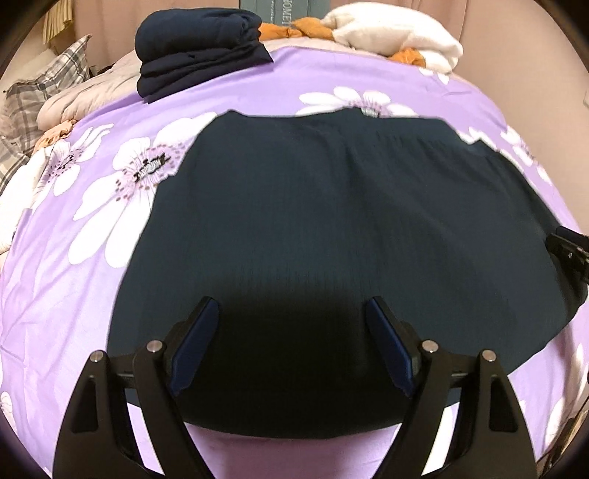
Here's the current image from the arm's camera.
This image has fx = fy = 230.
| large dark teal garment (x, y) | (332, 213) |
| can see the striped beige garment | no |
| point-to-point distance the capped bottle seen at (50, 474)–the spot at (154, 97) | no capped bottle in this image |
